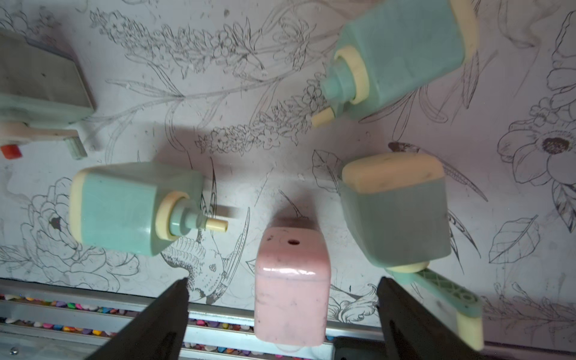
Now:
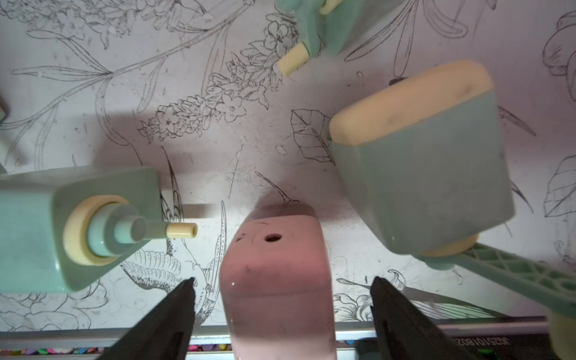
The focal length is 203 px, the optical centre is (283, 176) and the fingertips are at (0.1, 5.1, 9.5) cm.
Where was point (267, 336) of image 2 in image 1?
[283, 307]
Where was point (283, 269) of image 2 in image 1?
[302, 263]
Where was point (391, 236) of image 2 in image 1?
[374, 253]
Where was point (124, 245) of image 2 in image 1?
[188, 229]
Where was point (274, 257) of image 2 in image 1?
[296, 255]
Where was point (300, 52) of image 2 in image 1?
[329, 114]
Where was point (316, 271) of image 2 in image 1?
[323, 269]
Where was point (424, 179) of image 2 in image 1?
[398, 222]
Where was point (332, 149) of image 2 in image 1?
[340, 185]
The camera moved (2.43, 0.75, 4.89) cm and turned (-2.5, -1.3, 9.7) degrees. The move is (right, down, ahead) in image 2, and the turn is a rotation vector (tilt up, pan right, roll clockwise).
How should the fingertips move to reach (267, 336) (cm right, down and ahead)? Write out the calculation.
Match in image 1: (283, 307)
Lens distortion: small
With the camera's turn undone = (283, 307) rotated by (2.5, 1.3, -9.7) degrees = (308, 293)
Parallax in y = 293 - 336 = -43 px
Pixels from centre = 293 - 176 = 117 px
Depth = (focal length * move down - pixels from centre * move ahead) / parallax = (203 * 0.75 - 117 * 4.89) / (-43) = (152.25 - 572.13) / (-43) = -419.88 / (-43) = 9.8 cm
Right of the camera ≈ -0.8 cm
Down from the camera ≈ 7.2 cm
Offset = (right, down, depth) - fingertips = (-0.8, 7.2, 9.8) - (0.1, 5.1, 9.5) = (-0.9, 2.1, 0.3) cm
Between the fingers? no
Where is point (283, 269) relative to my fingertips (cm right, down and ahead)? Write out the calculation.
Match in image 1: (302, 263)
Lens distortion: small
With the camera's turn undone = (302, 263) rotated by (2.5, 1.3, -9.7) degrees = (320, 248)
Parallax in x = 320 - 283 = 37 px
Pixels from centre = 320 - 283 = 37 px
Depth = (focal length * move right - pixels from centre * move ahead) / parallax = (203 * 2.43 - 37 * 4.89) / 37 = (493.29 - 180.93) / 37 = 312.36 / 37 = 8.4 cm
Right of the camera ≈ 0.0 cm
Down from the camera ≈ 3.6 cm
Offset = (right, down, depth) - fingertips = (0.0, 3.6, 8.4) - (0.1, 5.1, 9.5) = (-0.1, -1.5, -1.1) cm
Between the fingers? maybe
